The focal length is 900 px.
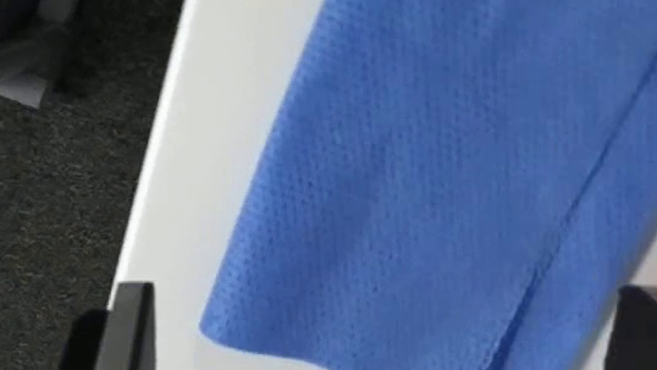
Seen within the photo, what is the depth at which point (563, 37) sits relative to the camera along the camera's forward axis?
0.305 meters

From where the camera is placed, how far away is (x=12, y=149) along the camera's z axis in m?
1.287

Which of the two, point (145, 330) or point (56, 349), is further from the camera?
point (56, 349)

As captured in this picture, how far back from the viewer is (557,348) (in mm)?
339

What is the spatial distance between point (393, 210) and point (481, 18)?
0.235ft

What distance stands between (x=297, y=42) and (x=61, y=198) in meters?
1.066

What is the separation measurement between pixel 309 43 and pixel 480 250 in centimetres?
9.7

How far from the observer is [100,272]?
1337 mm

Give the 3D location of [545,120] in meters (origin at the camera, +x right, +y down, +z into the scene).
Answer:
(0.072, -0.022, 0.315)

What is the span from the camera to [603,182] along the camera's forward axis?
0.321m

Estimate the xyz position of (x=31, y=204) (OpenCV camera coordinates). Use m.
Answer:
(-0.448, 0.029, 1.308)

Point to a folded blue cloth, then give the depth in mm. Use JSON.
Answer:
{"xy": [495, 128], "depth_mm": 315}

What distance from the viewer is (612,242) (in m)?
0.327

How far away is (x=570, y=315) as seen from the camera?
33.6cm

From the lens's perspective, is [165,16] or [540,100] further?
[165,16]

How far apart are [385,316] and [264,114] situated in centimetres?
8.7

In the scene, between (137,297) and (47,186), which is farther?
(47,186)

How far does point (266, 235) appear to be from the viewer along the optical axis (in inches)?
12.48
